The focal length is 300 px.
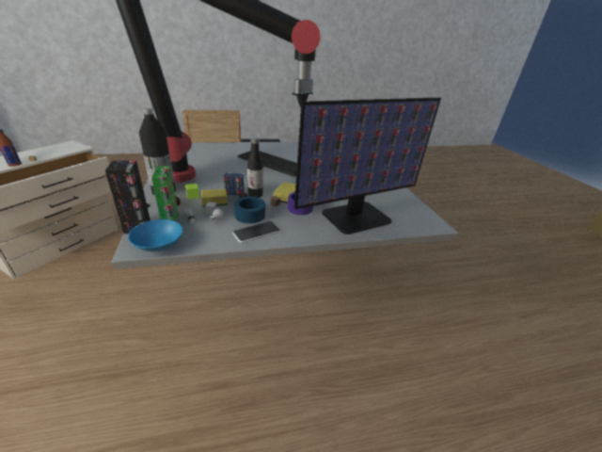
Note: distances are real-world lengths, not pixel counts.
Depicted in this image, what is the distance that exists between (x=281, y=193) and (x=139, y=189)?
1.599ft

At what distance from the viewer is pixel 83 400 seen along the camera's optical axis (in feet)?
4.31

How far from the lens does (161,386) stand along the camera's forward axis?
1.39 meters

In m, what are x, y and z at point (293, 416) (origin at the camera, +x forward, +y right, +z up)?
(1.319, -0.031, -0.827)

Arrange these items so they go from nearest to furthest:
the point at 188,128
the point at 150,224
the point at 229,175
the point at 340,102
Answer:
the point at 340,102 < the point at 150,224 < the point at 229,175 < the point at 188,128

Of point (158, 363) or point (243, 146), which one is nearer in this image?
point (158, 363)

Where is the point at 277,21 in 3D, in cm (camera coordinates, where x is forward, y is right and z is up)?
(98.4, -7.8, 66.2)

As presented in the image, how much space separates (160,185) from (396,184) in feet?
2.65

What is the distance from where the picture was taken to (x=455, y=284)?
2108mm

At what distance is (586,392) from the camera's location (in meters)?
1.51

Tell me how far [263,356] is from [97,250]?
4.844ft

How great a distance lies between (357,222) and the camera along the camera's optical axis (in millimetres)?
1083

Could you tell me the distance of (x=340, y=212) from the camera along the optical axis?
1.14 metres

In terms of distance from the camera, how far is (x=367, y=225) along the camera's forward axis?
107.1 cm

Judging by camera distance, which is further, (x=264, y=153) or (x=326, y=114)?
(x=264, y=153)

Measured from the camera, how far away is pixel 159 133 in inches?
41.42

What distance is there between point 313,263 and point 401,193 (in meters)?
1.02
